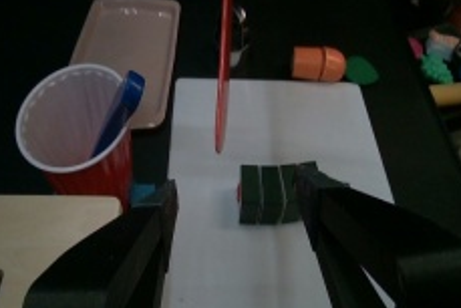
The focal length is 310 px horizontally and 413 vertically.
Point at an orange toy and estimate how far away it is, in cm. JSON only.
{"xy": [319, 63], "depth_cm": 46.0}
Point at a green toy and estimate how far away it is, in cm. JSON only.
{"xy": [361, 73], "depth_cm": 48.1}
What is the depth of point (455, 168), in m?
0.410
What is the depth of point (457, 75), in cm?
74.3
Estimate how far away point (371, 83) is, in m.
0.484
